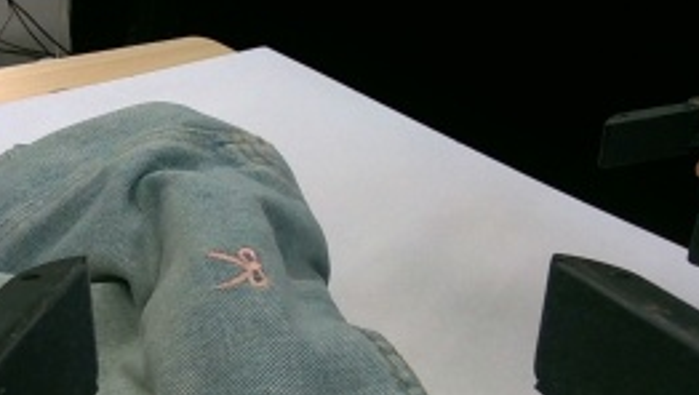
The camera sees the denim at (241, 326) at a depth of 152 millimetres.
In camera coordinates, pixel (65, 113) has a depth of 446 millimetres.
The picture puts pixel (161, 358) at a depth of 152 millimetres.
